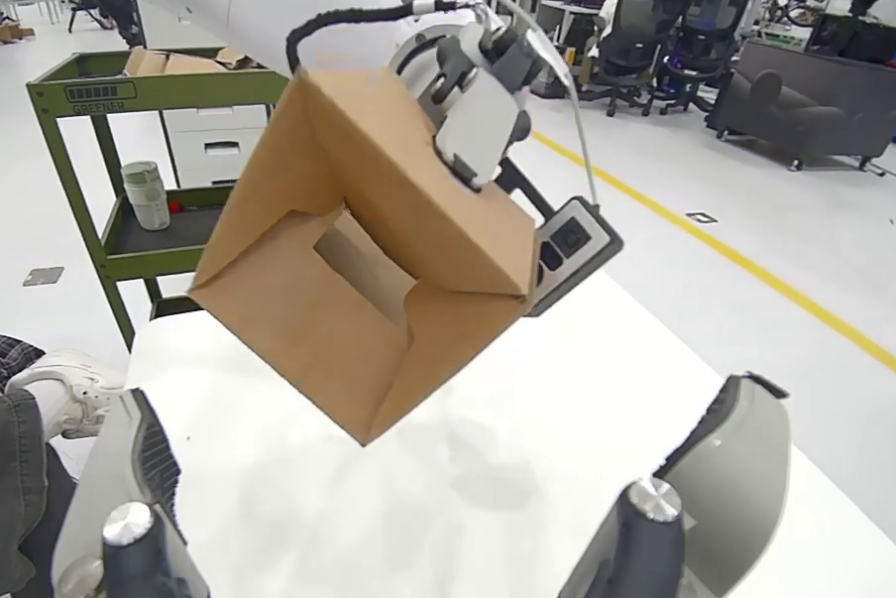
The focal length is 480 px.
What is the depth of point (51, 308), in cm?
150.6
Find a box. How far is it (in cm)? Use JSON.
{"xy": [351, 260], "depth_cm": 16.9}
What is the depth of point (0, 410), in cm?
47.9
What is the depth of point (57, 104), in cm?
68.9
